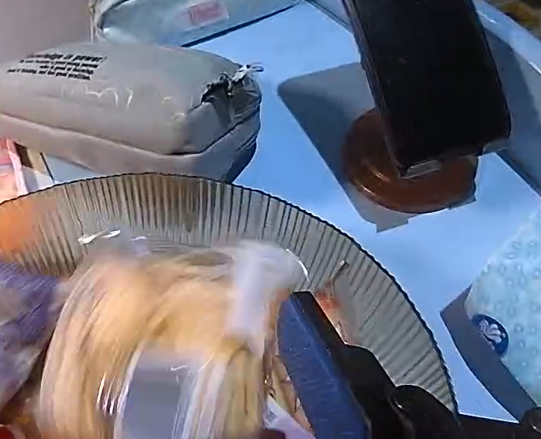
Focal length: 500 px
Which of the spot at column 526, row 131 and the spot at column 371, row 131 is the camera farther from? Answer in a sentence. That would be the spot at column 371, row 131.
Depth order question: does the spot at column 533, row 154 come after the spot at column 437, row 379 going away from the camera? yes
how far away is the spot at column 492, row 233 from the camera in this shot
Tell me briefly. 0.279 meters or so.
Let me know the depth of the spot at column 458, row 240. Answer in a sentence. It's roughly 0.280 meters from the lens.
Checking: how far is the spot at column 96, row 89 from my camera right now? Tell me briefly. 0.278 meters.
